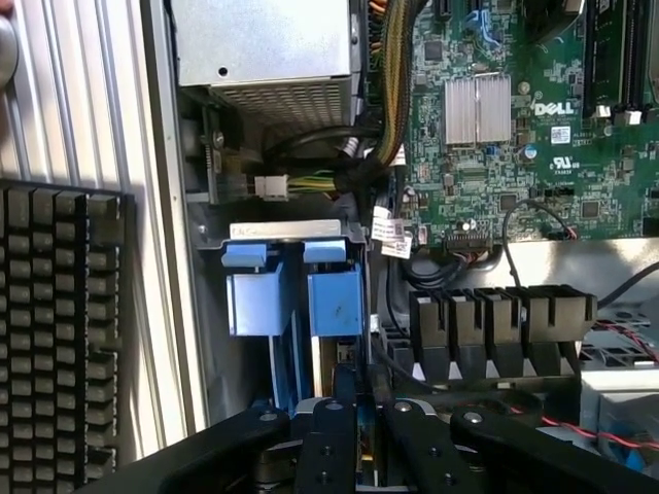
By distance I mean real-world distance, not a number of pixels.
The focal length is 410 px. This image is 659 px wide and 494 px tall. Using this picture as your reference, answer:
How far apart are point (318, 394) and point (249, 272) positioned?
0.062 meters

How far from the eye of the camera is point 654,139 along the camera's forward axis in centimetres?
28.0

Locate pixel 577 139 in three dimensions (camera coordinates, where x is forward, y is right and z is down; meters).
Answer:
(0.282, 0.174, -0.079)

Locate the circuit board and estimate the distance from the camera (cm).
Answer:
(516, 134), 28.4 cm

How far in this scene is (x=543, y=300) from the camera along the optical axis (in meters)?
0.225

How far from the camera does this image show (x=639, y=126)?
0.279 meters

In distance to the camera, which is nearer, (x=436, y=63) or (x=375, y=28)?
(x=375, y=28)

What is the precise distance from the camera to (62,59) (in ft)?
1.028

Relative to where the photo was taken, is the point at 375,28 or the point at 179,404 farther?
the point at 179,404

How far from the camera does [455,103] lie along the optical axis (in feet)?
0.905

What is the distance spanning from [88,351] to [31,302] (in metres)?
0.057

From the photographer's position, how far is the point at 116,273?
30.9 cm

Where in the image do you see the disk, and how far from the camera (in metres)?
[334, 301], 0.165 metres

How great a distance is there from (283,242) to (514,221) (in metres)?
0.195

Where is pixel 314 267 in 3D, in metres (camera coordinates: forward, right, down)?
(0.166, -0.006, 0.006)

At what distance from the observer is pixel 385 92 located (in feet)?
0.693

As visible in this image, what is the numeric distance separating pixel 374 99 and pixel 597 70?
14.8 centimetres

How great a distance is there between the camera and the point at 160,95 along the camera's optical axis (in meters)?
0.143

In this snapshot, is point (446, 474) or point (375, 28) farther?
point (375, 28)
